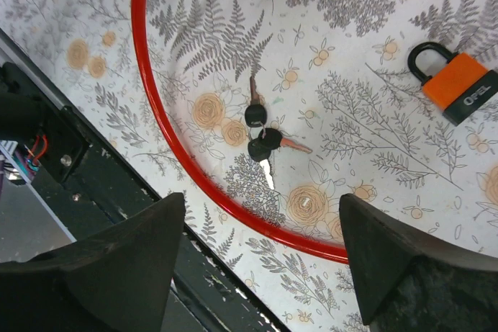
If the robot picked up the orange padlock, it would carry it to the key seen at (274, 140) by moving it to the left in the frame.
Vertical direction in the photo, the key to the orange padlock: up.
